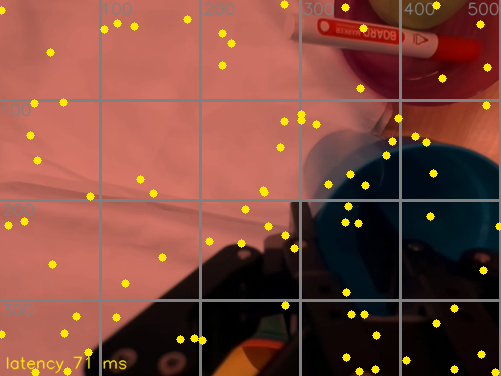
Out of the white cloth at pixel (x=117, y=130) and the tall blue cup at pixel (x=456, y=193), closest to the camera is the tall blue cup.
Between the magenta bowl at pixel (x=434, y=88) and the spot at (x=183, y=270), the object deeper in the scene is the spot at (x=183, y=270).
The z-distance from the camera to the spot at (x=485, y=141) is 0.278 m.
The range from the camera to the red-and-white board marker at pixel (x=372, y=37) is 0.221 m.
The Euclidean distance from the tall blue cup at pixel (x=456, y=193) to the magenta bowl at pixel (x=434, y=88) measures 0.100 m.
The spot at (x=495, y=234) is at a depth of 0.158 m.
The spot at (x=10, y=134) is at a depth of 0.320 m.
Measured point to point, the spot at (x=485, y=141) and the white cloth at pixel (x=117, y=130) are 0.284 m apart.
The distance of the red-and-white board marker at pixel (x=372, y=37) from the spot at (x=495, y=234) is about 0.129 m.
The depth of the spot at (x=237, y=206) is 0.312 m.
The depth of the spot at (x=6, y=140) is 0.322 m.
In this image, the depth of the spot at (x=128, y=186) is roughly 0.320 m.
